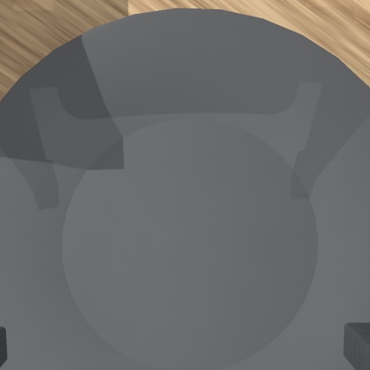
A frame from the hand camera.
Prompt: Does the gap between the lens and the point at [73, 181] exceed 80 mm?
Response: yes

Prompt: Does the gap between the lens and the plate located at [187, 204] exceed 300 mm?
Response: no

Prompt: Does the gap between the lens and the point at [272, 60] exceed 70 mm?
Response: yes

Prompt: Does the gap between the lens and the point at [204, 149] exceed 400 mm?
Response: no

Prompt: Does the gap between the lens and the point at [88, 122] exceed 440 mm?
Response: no

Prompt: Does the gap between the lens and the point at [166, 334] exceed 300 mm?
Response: no

